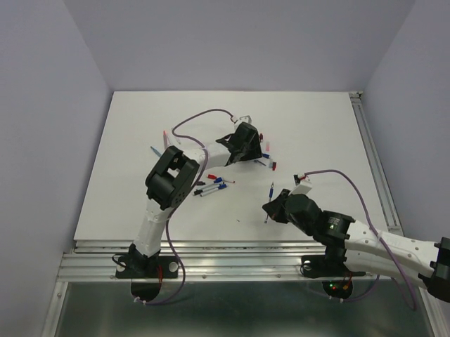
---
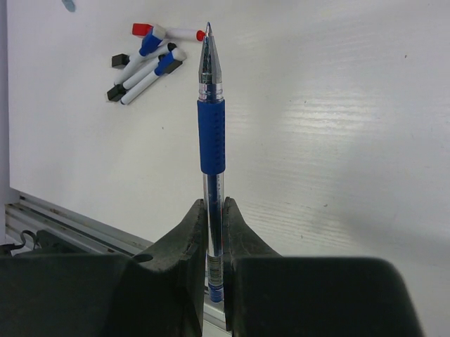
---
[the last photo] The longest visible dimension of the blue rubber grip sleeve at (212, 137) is 28 mm.
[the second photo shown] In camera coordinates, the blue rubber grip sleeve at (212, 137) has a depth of 105 mm.
